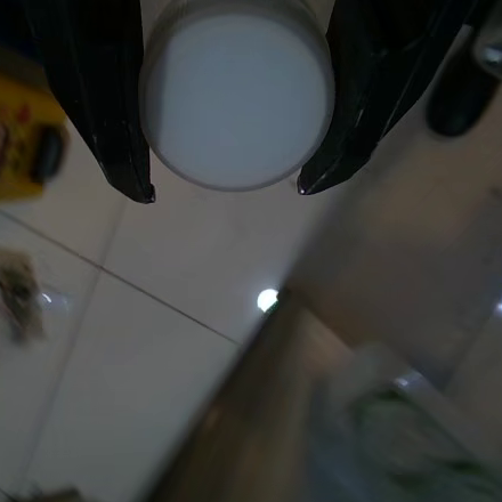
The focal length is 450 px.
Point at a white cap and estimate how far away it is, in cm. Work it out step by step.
Pixel: (236, 83)
Edge pixels: (140, 81), (333, 81)
Apparent size = 333 - 140 = 193 px
Actual size ≈ 3.3 cm
Distance from the camera = focal length · actual size / apparent size = 450 · 3.3 / 193 = 7.7 cm
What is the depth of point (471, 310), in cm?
64.8
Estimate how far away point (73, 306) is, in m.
0.849
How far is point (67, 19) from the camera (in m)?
0.064
